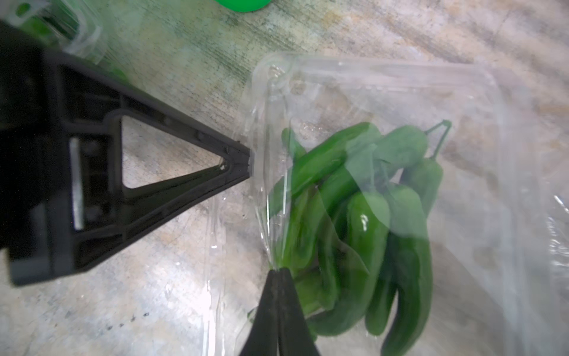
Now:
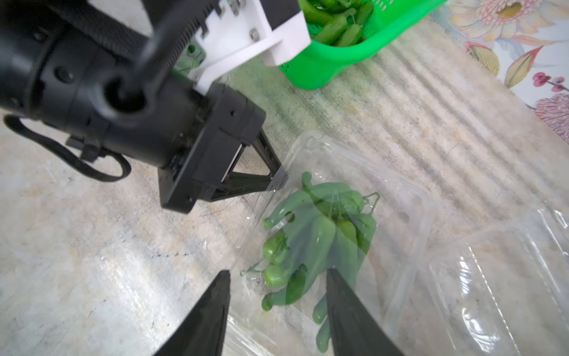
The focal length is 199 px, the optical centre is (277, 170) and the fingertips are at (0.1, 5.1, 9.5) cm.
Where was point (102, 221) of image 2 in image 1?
[19, 308]
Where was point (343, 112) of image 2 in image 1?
[320, 26]
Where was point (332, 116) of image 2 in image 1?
[304, 39]
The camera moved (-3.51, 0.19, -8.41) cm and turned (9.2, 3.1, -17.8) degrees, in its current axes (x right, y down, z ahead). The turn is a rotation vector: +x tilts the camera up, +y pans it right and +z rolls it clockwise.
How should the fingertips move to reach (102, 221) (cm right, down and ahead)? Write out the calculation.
Same point in image 1: (19, 308)
Lens distortion: small
Corrected for the turn = (19, 308) rotated by (-9.2, -3.1, 17.8) degrees = (-85, 266)
Shift in x = -85 - 102 = -187 px
Pixels from centre = -85 - 277 = -362 px
Depth = (focal length × move right - pixels from centre × move ahead) / shift = (199 × (-3.51) - (-362) × (-8.41)) / (-187) = (-698.49 - 3044.42) / (-187) = -3742.91 / (-187) = 20.0 cm
Right of the camera ≈ -17.6 cm
Down from the camera ≈ 4.8 cm
Offset = (right, down, depth) - fingertips = (-17.6, 4.8, 20.0) - (0.1, 5.1, 9.5) = (-17.7, -0.3, 10.5) cm
Between the fingers? no
